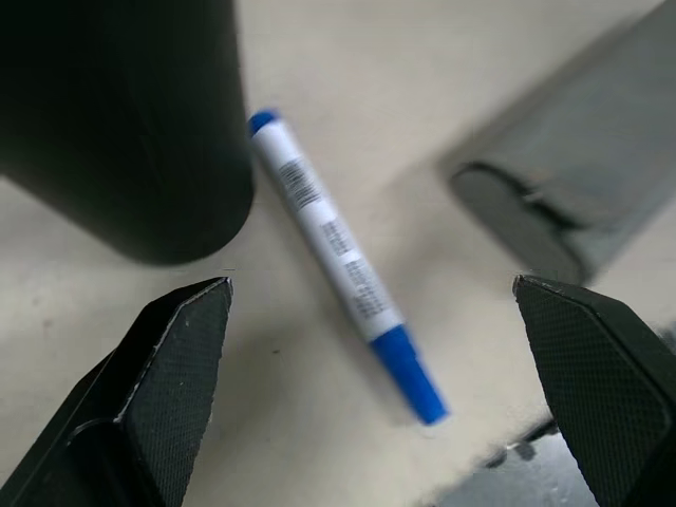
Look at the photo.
**Question:** What length does the blue-capped marker have? [centimetres]
**Answer:** 13.4

**Question:** I'm about to grab the blue-capped marker. How wide is it? [centimetres]
**Answer:** 1.5

